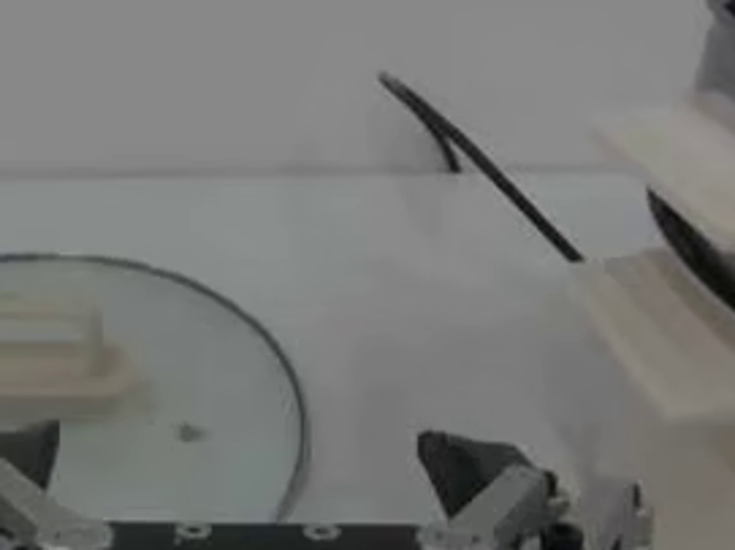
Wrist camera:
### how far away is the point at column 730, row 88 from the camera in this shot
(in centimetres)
30.3

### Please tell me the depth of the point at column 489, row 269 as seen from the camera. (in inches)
23.2

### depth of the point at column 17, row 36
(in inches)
22.4

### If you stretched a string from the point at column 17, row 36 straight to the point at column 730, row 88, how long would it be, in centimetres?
45.1

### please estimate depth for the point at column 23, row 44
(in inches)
22.6

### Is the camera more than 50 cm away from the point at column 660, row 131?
No.

